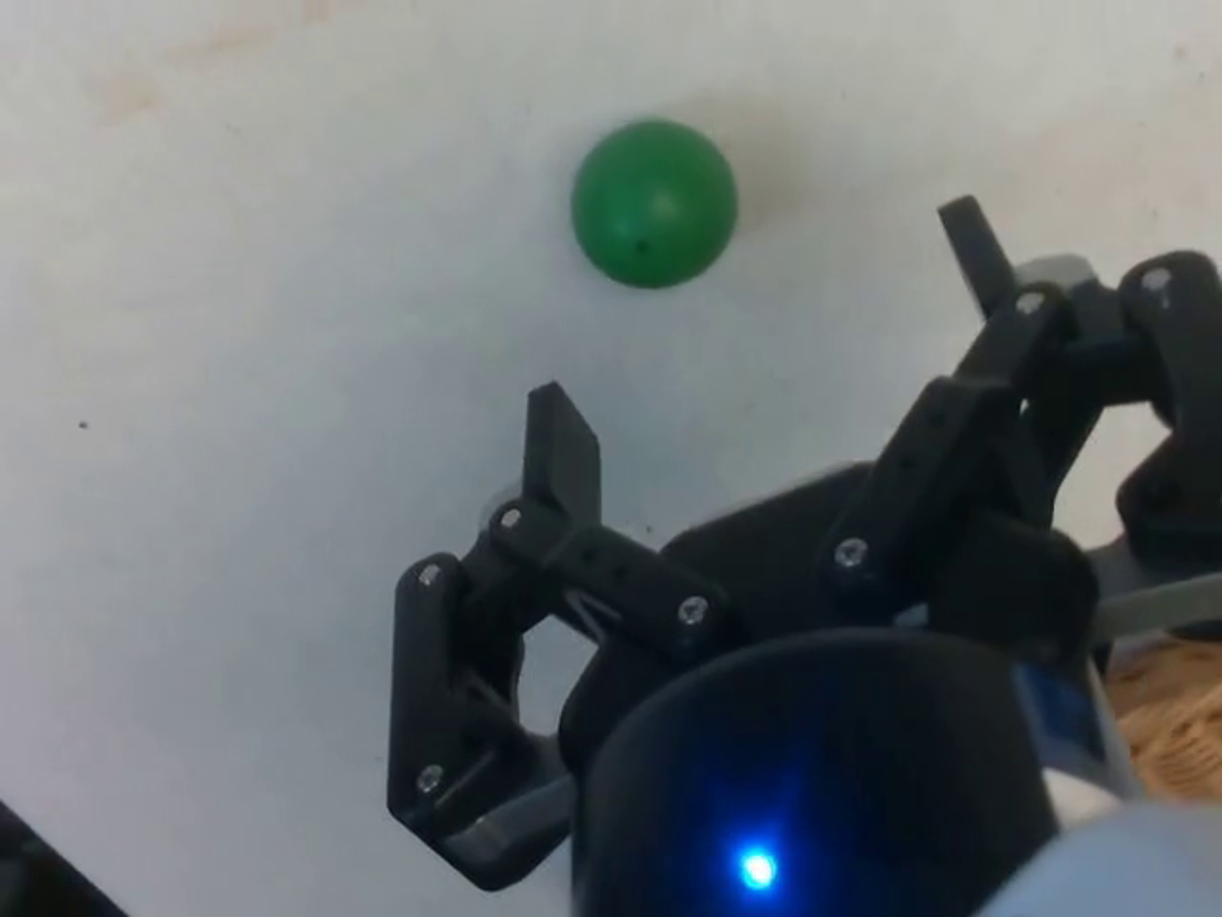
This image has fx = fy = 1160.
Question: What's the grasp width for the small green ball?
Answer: About 1.7 inches.

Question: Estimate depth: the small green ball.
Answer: About 11.3 inches.

